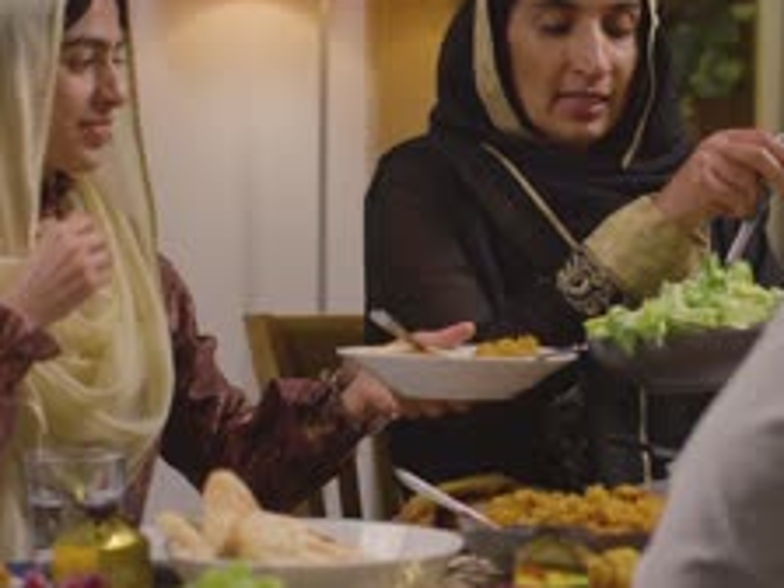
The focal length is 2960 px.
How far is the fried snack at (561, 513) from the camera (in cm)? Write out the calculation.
Edges: (480, 507), (663, 507)
True size parallel to the image plane ≈ 16.2 cm
Size in pixels = 663 - 480 = 183 px
Depth = focal length · true size / size in pixels = 2960 · 16.2 / 183 = 262.0 cm
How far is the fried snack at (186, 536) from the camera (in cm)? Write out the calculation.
Edges: (162, 512), (205, 561)
True size parallel to the image plane ≈ 5.2 cm
Size in pixels = √((205 - 162)² + (561 - 512)²) = 65 px
Depth = focal length · true size / size in pixels = 2960 · 5.2 / 65 = 236.8 cm
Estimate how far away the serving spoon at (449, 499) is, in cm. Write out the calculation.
Edges: (394, 473), (501, 529)
True size parallel to the image plane ≈ 10.7 cm
Size in pixels = √((501 - 394)² + (529 - 473)²) = 121 px
Depth = focal length · true size / size in pixels = 2960 · 10.7 / 121 = 261.8 cm
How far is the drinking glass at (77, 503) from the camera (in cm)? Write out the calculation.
Edges: (50, 445), (50, 551)
True size parallel to the image plane ≈ 8.6 cm
Size in pixels = 551 - 445 = 106 px
Depth = focal length · true size / size in pixels = 2960 · 8.6 / 106 = 240.2 cm
